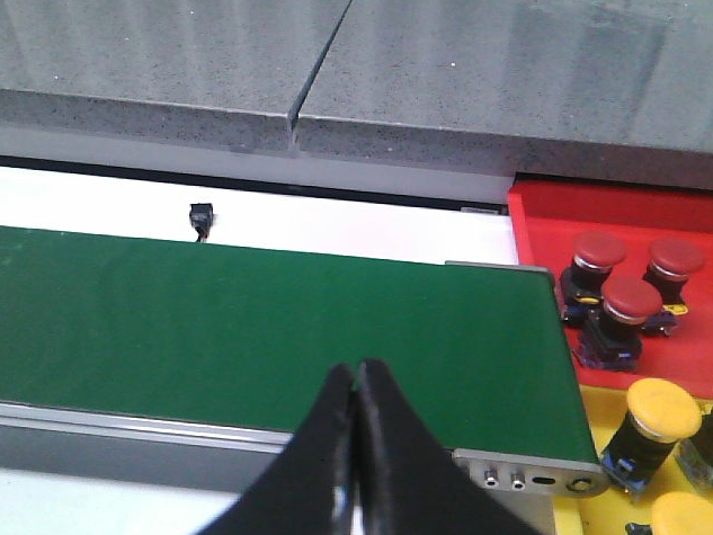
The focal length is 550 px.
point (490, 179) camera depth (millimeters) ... 555
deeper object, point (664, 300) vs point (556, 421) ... point (664, 300)
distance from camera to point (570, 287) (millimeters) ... 437
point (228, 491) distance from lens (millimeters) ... 344
